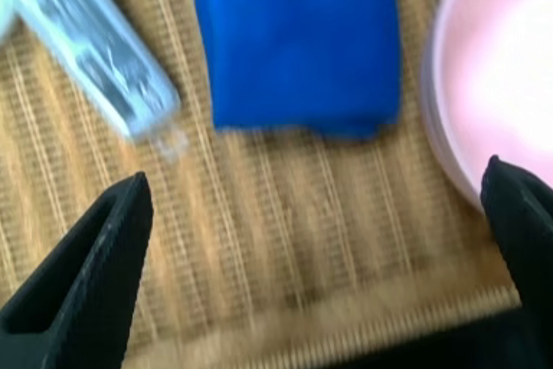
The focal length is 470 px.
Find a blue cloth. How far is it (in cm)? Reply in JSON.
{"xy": [295, 3], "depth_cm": 20.3}
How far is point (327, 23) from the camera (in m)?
0.205
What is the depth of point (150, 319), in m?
0.246
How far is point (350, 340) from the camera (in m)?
0.194
